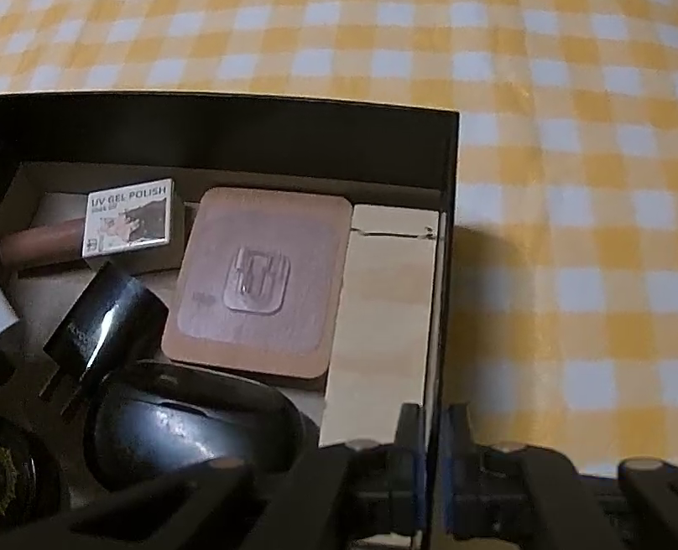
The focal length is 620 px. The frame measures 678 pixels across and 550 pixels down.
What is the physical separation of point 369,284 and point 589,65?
0.559ft

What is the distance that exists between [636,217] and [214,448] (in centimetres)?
19.4

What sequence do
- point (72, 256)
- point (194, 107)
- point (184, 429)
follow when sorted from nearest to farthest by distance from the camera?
point (184, 429), point (194, 107), point (72, 256)

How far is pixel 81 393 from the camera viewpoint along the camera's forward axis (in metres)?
0.214

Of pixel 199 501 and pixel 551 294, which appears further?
pixel 551 294

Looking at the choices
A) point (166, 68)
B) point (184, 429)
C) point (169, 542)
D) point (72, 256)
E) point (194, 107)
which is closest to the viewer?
point (169, 542)

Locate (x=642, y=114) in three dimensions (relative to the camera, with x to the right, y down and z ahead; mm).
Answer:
(146, -79, 271)

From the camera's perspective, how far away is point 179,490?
3.12 inches

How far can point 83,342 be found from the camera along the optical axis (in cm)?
21.3

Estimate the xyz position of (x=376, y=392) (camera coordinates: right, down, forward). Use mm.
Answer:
(12, 39, 204)

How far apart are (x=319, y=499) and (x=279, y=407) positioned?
11.8 cm

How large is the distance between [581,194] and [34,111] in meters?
0.233

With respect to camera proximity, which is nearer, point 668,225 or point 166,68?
point 668,225

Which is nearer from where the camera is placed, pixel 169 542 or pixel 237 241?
pixel 169 542

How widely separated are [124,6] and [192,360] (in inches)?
9.29

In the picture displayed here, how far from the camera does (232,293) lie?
0.225 m

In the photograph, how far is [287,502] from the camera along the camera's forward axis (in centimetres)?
7.7

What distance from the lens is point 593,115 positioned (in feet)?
0.891

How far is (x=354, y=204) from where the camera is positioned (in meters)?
0.241

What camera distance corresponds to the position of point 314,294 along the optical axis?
0.223 m

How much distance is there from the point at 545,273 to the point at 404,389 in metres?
0.080

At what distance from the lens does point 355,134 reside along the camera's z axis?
21.6cm

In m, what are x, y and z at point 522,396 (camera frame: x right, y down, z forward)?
(0.066, 0.045, 0.219)
